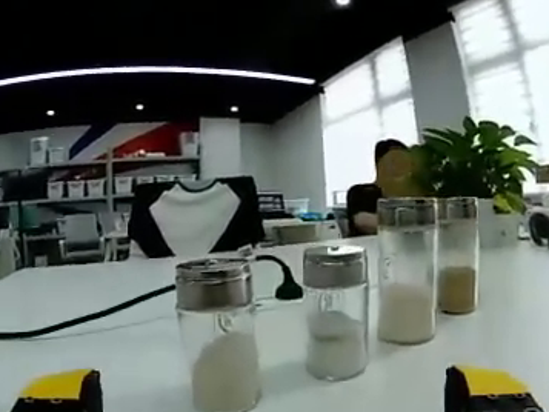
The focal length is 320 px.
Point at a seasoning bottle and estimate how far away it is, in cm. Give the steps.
Position in the image: (336, 271)
Edges: (306, 313), (366, 313)
Size in pixels = 366 - 306 = 60 px
Physical size: about 3.9 cm
Depth = focal length * physical size / size in pixels = 320 * 3.9 / 60 = 20.8 cm
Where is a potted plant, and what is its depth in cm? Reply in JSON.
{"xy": [479, 163], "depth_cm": 72.0}
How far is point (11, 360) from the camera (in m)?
0.198
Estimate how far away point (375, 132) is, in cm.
337.2
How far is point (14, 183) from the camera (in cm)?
259.9
